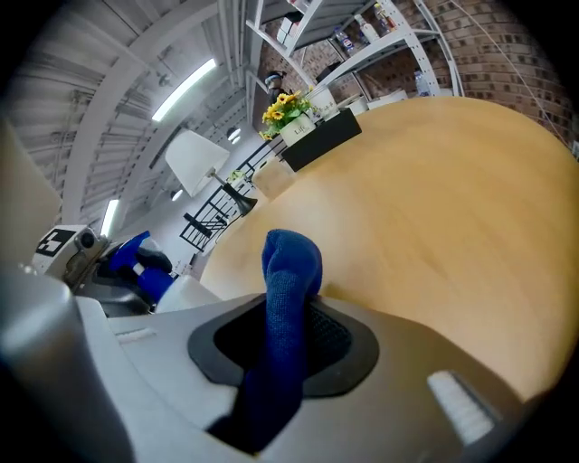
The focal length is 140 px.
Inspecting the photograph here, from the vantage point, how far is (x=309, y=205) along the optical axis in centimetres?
25.5

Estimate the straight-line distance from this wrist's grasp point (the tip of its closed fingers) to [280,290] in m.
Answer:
0.02

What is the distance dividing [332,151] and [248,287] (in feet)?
1.34

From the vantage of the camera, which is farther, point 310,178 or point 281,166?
point 281,166

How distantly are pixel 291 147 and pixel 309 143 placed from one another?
0.190 feet

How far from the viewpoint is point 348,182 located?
0.22m

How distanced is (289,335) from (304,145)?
1.463ft

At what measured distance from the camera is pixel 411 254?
3.72 inches

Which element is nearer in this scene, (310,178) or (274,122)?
(310,178)

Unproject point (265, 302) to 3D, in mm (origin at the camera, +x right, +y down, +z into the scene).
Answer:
(-15, 53, 88)

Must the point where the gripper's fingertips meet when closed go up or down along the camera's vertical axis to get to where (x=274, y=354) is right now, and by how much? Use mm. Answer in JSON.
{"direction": "down", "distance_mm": 26}

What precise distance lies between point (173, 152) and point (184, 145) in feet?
0.14

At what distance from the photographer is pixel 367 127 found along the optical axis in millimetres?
314

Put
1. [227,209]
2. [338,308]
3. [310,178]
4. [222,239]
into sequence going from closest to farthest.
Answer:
[338,308] < [310,178] < [222,239] < [227,209]

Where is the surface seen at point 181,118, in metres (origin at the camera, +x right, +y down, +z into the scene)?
(-2.182, -2.226, 1.935)

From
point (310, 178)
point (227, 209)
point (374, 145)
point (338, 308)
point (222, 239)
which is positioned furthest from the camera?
point (227, 209)

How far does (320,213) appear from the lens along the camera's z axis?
0.712 ft

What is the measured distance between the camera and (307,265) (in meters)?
0.10

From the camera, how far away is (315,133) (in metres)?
0.35

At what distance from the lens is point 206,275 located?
0.39 metres

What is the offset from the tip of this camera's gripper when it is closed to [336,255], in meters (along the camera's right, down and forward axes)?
(0.063, -0.020, 0.044)

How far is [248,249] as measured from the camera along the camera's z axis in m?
0.31

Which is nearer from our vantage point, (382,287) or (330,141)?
(382,287)

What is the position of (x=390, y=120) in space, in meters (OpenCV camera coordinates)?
(0.276, -0.285, 0.258)

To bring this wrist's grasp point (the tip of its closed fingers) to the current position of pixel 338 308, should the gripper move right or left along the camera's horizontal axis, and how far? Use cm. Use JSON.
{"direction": "right", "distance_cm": 3.9}

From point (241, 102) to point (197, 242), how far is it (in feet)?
14.46

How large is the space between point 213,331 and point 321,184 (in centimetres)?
28.5
